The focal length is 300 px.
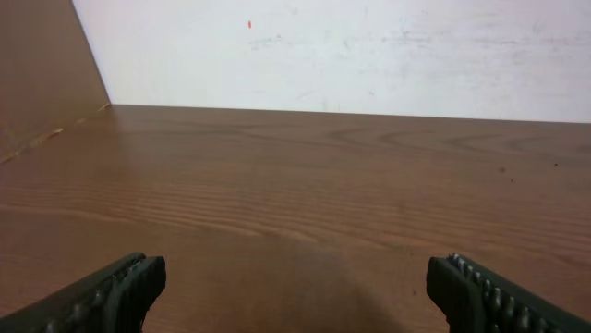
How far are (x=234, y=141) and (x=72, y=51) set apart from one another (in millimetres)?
371

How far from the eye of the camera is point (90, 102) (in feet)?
2.055

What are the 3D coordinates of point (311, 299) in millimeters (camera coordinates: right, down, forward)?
(13, 122, 276)

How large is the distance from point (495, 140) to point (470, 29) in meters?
0.191

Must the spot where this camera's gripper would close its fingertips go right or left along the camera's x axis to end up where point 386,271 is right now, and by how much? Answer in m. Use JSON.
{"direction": "right", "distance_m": 0.089}

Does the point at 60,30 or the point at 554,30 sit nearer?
the point at 554,30

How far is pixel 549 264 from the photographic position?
0.293 meters

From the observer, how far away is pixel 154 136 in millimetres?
577

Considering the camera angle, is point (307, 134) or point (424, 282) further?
point (307, 134)

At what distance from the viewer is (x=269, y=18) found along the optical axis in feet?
1.767

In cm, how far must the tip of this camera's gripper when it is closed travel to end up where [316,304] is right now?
19.8

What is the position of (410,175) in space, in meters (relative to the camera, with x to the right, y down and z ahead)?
(0.162, 0.012, 0.432)

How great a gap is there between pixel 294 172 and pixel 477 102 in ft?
1.256

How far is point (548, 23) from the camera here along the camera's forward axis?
48.0 cm

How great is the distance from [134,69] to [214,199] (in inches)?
16.08

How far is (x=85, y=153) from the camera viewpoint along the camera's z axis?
53.2cm

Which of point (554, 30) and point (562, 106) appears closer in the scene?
point (554, 30)

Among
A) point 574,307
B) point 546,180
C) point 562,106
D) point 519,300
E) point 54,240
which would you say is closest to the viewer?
point 519,300

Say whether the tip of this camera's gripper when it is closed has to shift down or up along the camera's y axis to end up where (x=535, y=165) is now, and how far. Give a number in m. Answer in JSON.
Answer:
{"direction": "up", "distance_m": 0.036}

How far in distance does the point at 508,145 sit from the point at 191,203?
0.497m

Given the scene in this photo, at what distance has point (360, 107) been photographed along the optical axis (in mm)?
599

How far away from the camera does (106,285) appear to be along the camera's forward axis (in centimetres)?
7.1

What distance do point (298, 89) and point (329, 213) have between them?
1.024 feet

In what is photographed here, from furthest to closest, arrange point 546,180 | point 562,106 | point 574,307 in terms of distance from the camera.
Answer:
point 562,106 → point 546,180 → point 574,307

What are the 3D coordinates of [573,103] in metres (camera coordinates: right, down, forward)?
(0.498, -0.115, 0.535)

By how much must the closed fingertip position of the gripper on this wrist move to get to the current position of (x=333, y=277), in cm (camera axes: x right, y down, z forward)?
(3.6, 7.4, 19.8)

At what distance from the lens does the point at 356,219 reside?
0.360 m
